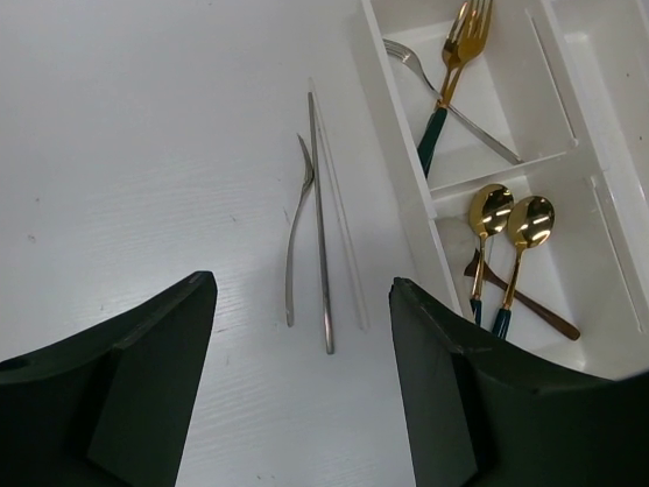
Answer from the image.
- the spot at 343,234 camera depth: 406 mm
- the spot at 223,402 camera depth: 384 mm
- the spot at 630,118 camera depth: 425 mm
